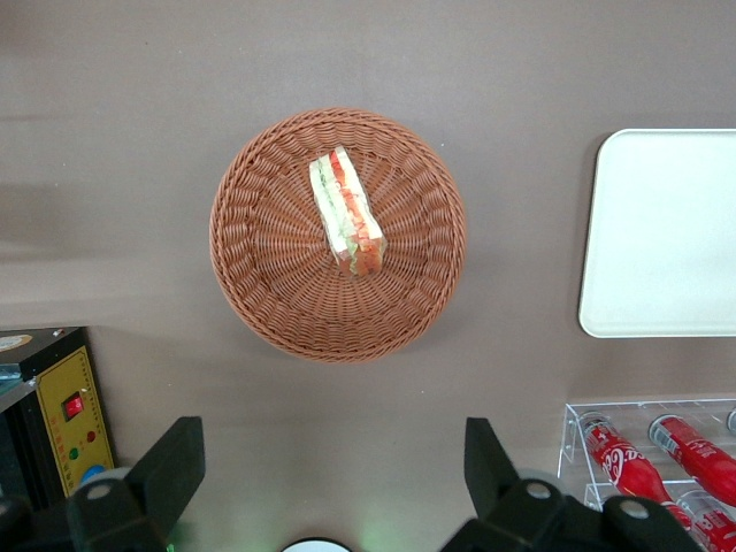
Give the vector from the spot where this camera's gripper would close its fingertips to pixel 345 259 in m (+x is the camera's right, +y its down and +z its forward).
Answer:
(-0.014, -0.075, 0.290)

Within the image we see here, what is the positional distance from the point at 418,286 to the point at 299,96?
0.270 meters

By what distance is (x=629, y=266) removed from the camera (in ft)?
1.897

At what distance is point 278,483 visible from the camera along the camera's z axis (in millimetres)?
657

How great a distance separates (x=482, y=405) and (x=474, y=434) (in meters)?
0.526

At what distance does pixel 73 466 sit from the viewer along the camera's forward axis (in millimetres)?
550

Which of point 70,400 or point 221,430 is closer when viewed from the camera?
point 70,400

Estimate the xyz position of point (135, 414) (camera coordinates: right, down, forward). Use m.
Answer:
(-0.333, 0.187, 0.626)

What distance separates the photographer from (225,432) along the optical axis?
0.635 metres

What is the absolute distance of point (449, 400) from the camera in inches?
24.66

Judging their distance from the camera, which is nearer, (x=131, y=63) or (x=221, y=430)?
(x=131, y=63)

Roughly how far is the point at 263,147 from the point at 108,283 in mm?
285

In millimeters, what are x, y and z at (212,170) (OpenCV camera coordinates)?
(-195, -136, 545)

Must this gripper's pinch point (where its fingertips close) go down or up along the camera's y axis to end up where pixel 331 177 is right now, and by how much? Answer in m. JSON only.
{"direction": "up", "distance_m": 0.168}

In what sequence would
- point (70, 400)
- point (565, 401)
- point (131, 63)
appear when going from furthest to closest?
point (565, 401), point (70, 400), point (131, 63)

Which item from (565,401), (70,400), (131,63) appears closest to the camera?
(131,63)

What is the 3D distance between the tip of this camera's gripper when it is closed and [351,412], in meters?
0.484

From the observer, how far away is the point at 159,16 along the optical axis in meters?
0.502

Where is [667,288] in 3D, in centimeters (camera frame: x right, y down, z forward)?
(39.2, 0.8, 58.6)

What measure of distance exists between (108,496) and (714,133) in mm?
685

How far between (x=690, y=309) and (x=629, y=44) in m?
0.348

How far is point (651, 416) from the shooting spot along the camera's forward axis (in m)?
0.634

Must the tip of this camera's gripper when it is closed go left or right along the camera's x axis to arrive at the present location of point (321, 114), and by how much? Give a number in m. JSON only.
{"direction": "left", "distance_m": 0.041}

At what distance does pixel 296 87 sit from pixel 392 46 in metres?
0.122

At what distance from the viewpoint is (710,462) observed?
54.3cm

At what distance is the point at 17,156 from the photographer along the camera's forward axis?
1.765 feet
